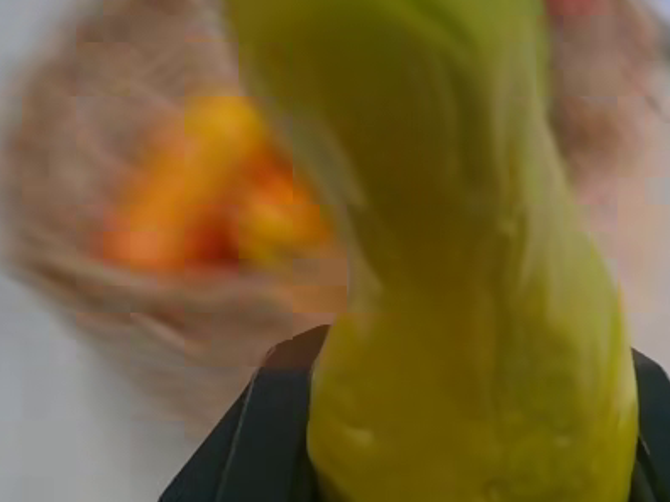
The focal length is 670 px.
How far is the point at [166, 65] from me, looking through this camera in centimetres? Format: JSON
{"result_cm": 27}
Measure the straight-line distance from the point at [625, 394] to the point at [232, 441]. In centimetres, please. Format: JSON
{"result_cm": 4}
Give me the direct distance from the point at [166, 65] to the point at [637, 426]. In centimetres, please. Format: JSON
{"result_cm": 25}
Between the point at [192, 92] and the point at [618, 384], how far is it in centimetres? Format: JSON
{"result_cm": 24}
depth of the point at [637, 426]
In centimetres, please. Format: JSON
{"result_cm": 6}
